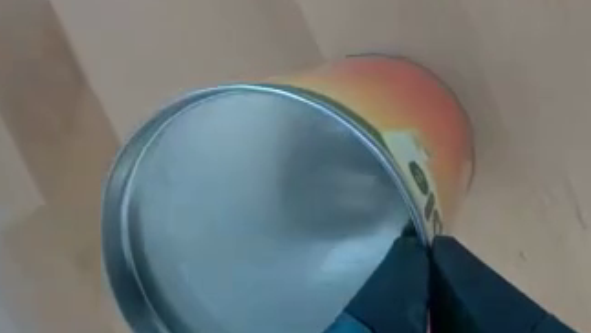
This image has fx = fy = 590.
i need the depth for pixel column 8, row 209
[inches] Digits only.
10.9
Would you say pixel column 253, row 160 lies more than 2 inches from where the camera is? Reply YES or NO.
YES.
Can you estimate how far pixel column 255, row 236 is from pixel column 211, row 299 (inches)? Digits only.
0.7
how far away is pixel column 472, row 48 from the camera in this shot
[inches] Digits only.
7.7
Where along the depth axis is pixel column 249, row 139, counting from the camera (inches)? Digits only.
5.1
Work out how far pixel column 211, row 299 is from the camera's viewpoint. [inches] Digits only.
5.4
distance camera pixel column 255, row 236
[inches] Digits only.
5.3
